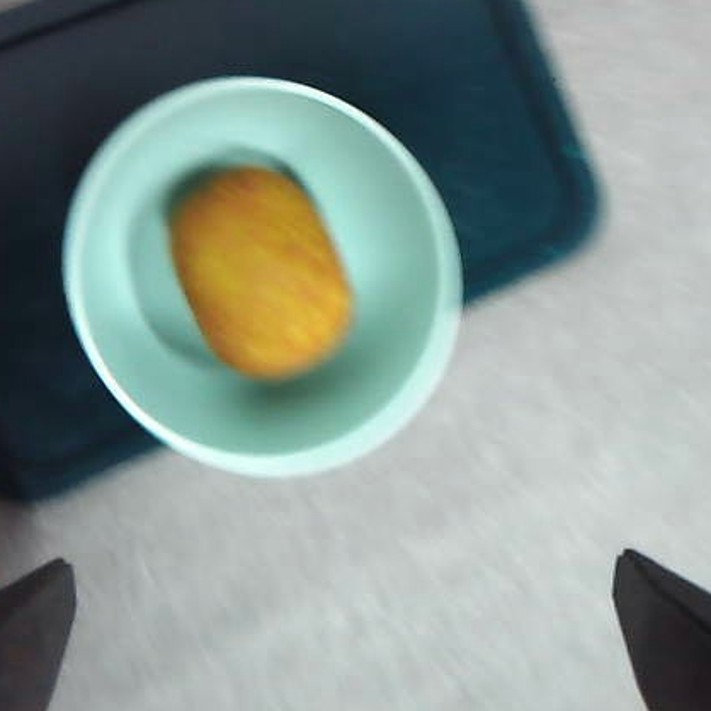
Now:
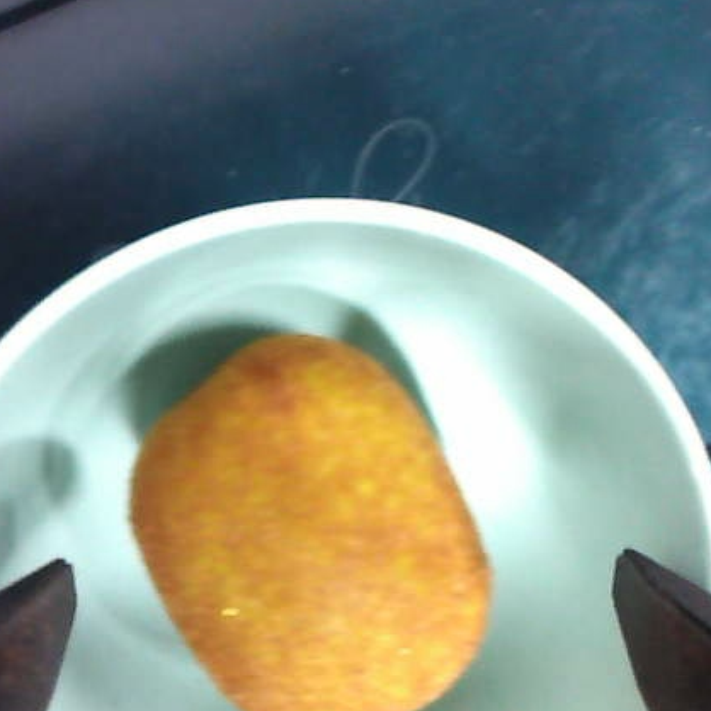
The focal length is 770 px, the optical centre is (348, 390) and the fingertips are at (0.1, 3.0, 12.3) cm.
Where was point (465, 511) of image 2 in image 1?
[335, 253]
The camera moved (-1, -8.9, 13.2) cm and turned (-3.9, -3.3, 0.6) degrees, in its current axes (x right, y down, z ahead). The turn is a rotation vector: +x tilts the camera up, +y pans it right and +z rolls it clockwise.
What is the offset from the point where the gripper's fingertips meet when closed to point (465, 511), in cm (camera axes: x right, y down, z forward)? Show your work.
Same point in image 1: (335, 253)
Lens distortion: small
Without the rotation = (335, 253) rotated by (3.9, 3.3, -0.6) degrees = (378, 198)
Shift in y = 198 - 511 = -313 px
Pixels from centre = 198 - 390 = -192 px
Depth = (focal length · move down - pixels from centre · move ahead) / shift = (770 · (-8.9) - (-192) · 13.2) / (-313) = (-6853 - (-2534.4)) / (-313) = -4318.6 / (-313) = 13.8 cm
Right of the camera = (x - centre x) · depth / focal length = (465 - 348) · 13.8 / 770 = 2.1 cm
Down from the camera = (y - centre y) · depth / focal length = (511 - 390) · 13.8 / 770 = 2.2 cm
Offset = (right, down, depth) - fingertips = (2.1, 2.2, 13.8) - (0.1, 3.0, 12.3) = (2.0, -0.8, 1.5) cm
Would closing now pinch that exact spot? no
